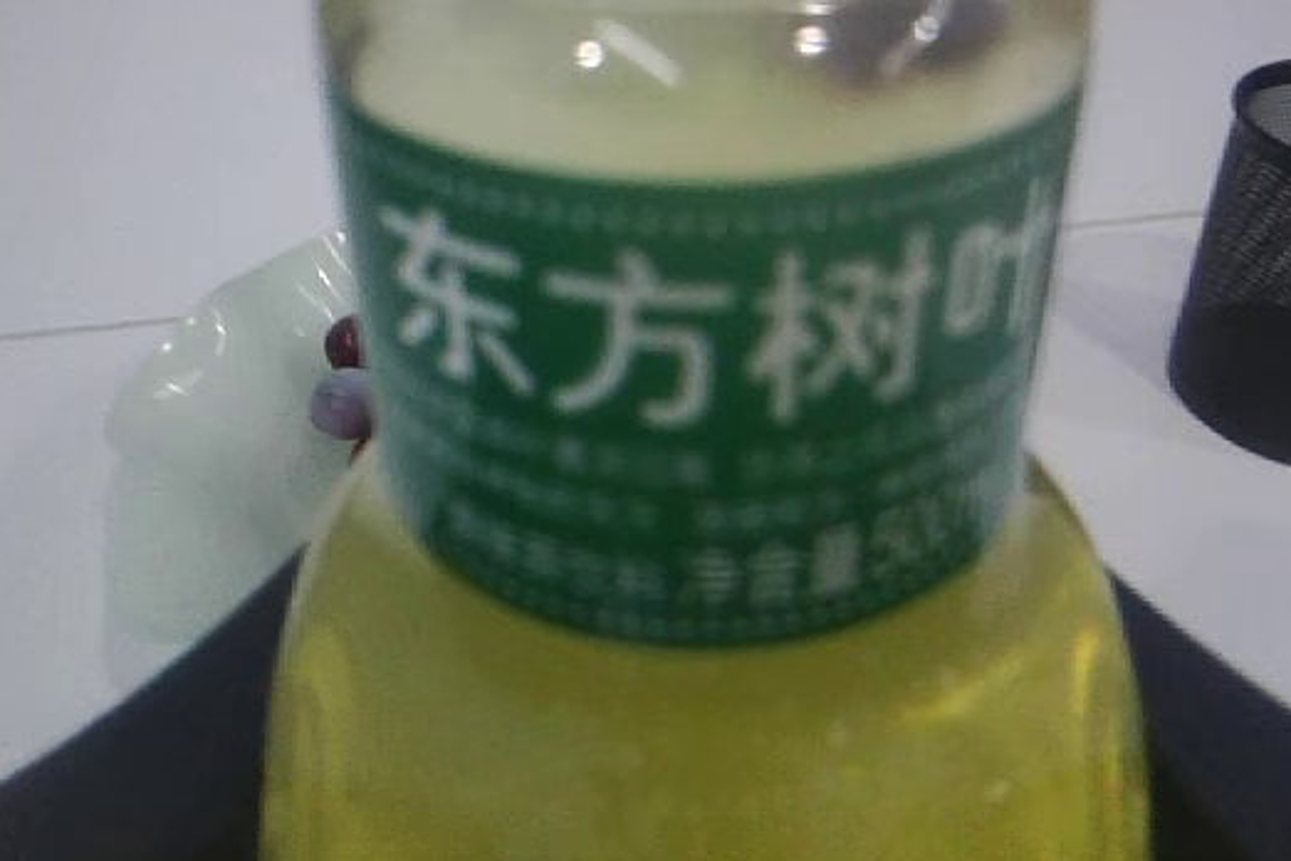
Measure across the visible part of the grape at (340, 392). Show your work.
Physical size ≈ 1.8 cm
Edge pixels: (340, 369), (340, 436)
Size in pixels = 436 − 369 = 67 px
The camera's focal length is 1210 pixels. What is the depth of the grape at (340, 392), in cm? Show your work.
Depth = focal length × physical size ÷ size in pixels = 1210 × 1.8 ÷ 67 = 32.5 cm
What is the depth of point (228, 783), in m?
0.07
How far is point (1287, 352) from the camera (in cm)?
37.7
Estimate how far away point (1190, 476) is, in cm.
38.6
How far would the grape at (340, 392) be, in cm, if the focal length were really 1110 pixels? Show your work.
Depth = focal length × physical size ÷ size in pixels = 1110 × 1.8 ÷ 67 = 29.8 cm
